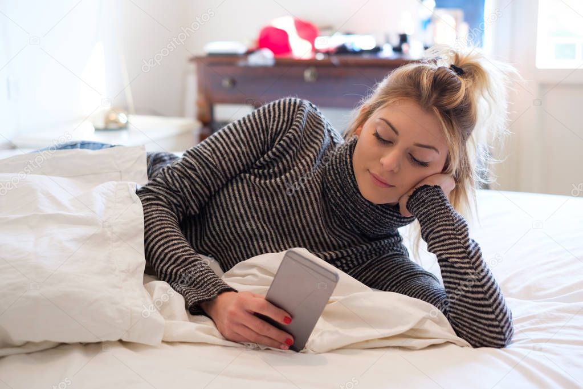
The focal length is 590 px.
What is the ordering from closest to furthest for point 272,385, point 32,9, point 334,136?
point 272,385 < point 334,136 < point 32,9

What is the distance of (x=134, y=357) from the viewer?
0.72m

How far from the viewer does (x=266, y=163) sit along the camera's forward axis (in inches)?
41.7

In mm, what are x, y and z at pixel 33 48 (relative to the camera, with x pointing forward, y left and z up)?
(2039, 883, 499)

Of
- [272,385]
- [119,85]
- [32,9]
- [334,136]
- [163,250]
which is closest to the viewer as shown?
[272,385]

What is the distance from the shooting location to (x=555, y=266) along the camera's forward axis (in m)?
1.09

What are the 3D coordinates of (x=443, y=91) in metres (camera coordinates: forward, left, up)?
(0.98, -0.25, 0.17)

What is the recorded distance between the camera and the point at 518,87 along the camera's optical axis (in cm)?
236

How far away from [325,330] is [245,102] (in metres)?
1.83

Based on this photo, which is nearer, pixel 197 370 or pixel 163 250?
pixel 197 370

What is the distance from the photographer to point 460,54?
1068 mm

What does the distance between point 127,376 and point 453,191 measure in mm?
676

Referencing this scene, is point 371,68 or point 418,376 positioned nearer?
point 418,376

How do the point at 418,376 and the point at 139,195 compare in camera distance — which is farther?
the point at 139,195

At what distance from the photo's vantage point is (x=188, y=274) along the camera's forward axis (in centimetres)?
88

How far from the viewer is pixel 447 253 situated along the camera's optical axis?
0.91 m

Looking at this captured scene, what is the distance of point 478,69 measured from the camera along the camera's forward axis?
3.41 feet

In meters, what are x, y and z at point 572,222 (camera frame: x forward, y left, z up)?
(1.29, -0.61, -0.06)

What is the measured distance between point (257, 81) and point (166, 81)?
73cm

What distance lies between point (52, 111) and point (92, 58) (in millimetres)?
342

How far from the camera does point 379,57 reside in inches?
90.7

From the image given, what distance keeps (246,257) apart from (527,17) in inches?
74.1

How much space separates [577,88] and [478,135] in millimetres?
1417
